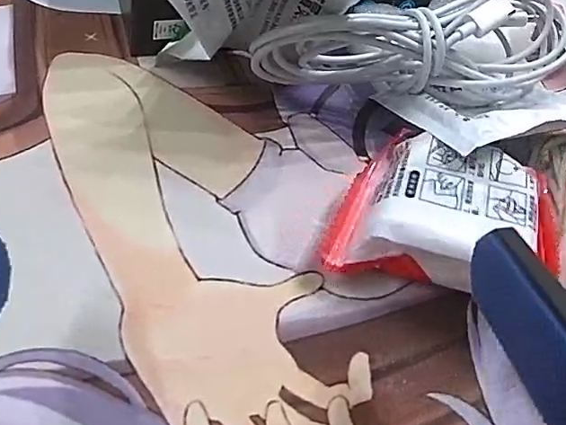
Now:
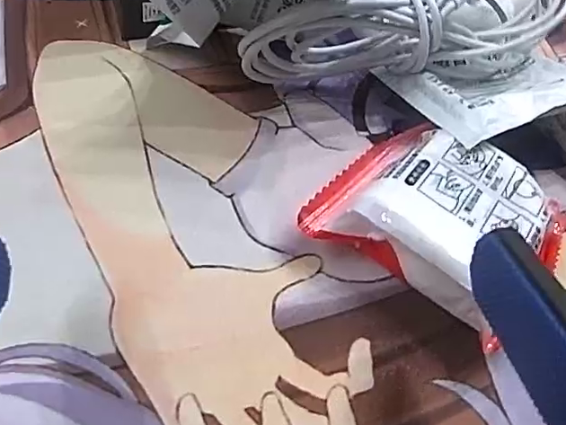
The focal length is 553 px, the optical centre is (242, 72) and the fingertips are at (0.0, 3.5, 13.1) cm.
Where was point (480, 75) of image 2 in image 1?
[478, 103]
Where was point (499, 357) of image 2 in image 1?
[492, 369]
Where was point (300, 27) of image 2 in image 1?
[309, 37]
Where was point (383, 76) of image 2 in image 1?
[383, 97]
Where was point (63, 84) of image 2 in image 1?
[72, 95]
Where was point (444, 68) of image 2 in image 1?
[442, 93]
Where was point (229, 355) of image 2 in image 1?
[236, 365]
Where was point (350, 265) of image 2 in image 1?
[351, 283]
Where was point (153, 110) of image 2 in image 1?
[161, 126]
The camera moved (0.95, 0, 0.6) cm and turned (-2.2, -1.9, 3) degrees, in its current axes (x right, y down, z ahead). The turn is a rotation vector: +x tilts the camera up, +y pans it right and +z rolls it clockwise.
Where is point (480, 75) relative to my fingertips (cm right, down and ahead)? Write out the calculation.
Match in image 1: (478, 103)
Lens distortion: too large to triangulate
Depth by eye ~ 18.0 cm
Right of the camera ~ 8.3 cm
Down from the camera ~ 0.1 cm
Offset = (right, down, depth) - fingertips = (8.3, 0.1, 18.0) - (0.0, 3.5, 13.1) = (8.3, -3.4, 4.9) cm
Would the fingertips close on that exact spot? no
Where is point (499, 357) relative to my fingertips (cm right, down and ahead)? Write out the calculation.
Match in image 1: (492, 369)
Lens distortion: too large to triangulate
Depth by eye ~ 12.4 cm
Right of the camera ~ 7.0 cm
Down from the camera ~ 7.7 cm
Offset = (right, down, depth) - fingertips = (7.0, 7.7, 12.4) - (0.0, 3.5, 13.1) = (7.0, 4.2, -0.7) cm
Would the fingertips close on that exact spot? no
